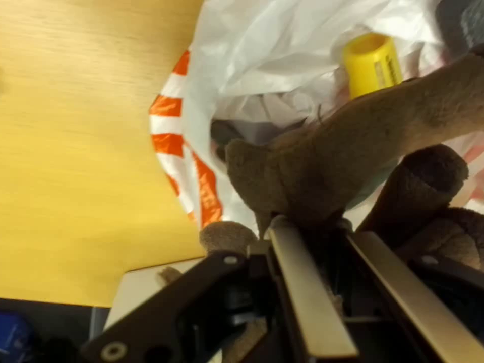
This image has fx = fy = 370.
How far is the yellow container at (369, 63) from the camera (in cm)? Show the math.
Real span ≈ 3.9 cm
Opposite edges: (345, 69), (396, 57)
Apparent span = sqrt((396 - 345)^2 + (69 - 57)^2) = 52 px
Depth = focal length * real span / apparent span = 370 * 3.9 / 52 = 27.8 cm
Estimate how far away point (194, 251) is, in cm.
59.8
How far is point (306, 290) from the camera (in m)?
0.095
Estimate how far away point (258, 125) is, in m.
0.317
